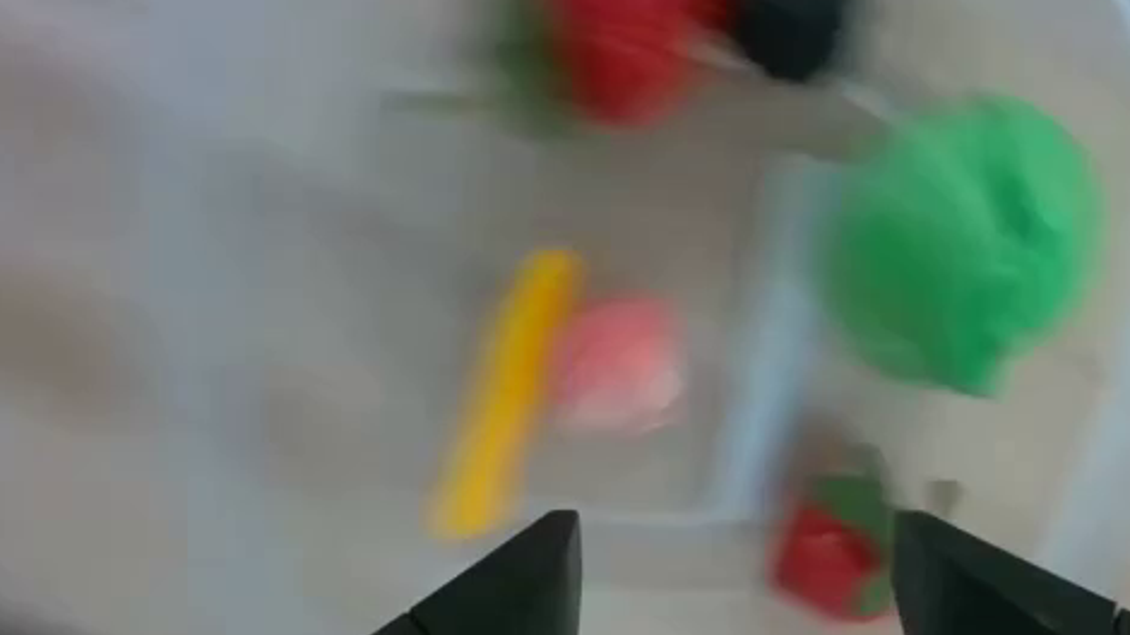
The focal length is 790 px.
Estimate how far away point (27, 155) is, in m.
0.15
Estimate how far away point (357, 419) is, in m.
0.18
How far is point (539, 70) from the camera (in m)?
0.15
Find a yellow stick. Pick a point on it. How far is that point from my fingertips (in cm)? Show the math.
Where the fingertips would meet: pixel (760, 543), depth ≈ 10.9 cm
Yellow stick: pixel (503, 393), depth ≈ 17.7 cm
Forward = object depth − fingertip depth = 17.7 − 10.9 = 6.8 cm
Right of the fingertips ≈ -5.1 cm
Down from the fingertips ≈ -2.2 cm
Total distance = √(forward² + right² + down²) = √(6.8² + (-5.1)² + (-2.2)²) = 8.8 cm
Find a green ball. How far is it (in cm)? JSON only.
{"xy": [962, 241], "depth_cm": 14.6}
